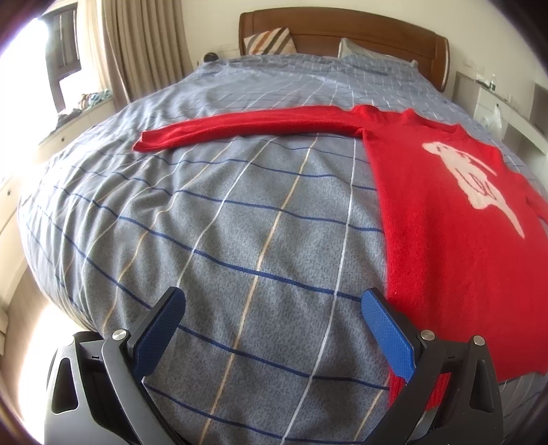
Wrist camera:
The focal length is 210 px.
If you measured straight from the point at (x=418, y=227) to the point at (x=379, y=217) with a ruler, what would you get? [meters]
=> 0.032 meters
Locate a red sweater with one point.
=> (x=444, y=220)
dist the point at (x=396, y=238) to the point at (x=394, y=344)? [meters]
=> 0.076 meters
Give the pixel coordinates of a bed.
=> (x=240, y=220)
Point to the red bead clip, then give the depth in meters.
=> can't see any red bead clip
